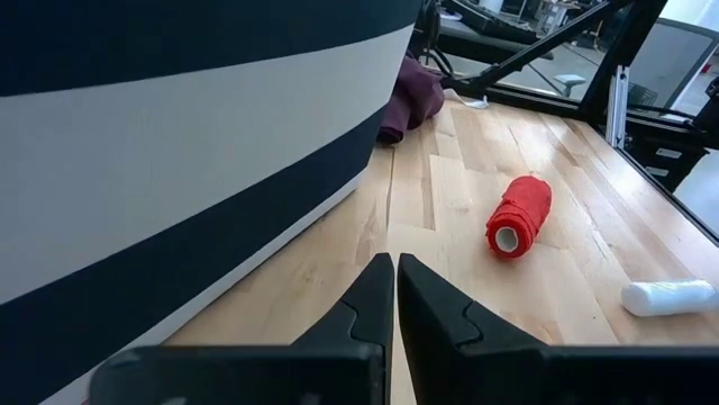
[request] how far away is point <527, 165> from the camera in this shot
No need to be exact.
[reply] 49 cm
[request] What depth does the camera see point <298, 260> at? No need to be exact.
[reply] 28 cm
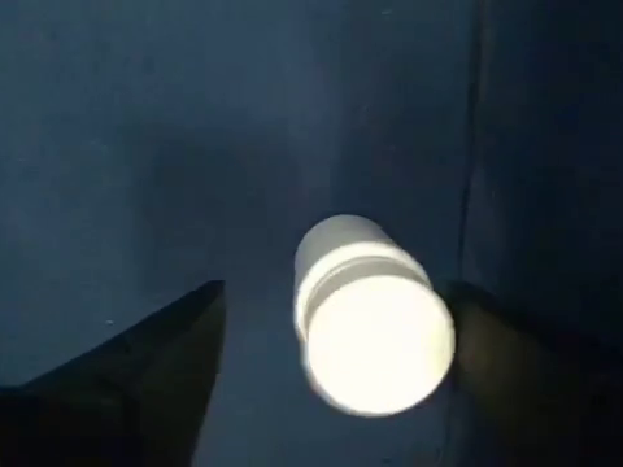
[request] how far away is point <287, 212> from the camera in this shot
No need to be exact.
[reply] 17 cm
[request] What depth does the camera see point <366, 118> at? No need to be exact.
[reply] 16 cm
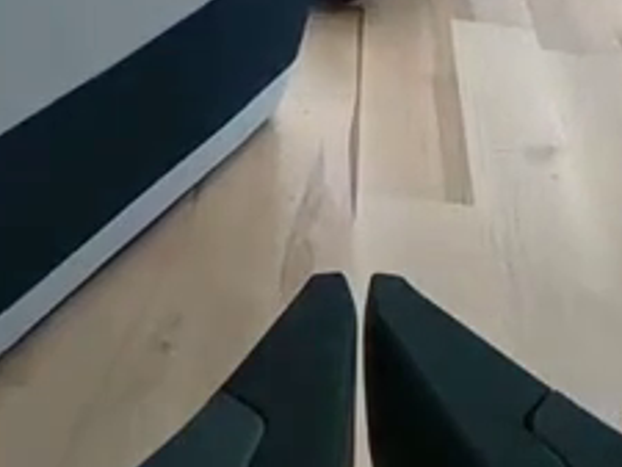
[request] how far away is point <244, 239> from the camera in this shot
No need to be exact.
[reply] 31 cm
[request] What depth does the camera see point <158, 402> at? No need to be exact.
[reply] 25 cm
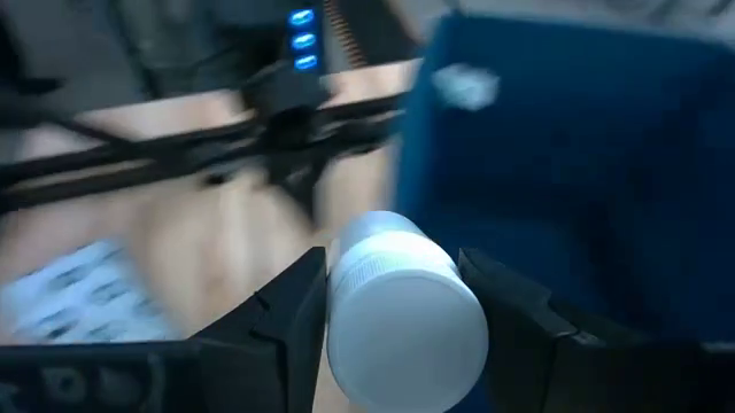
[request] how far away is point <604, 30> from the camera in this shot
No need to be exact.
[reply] 30 cm
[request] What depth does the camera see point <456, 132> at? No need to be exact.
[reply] 41 cm
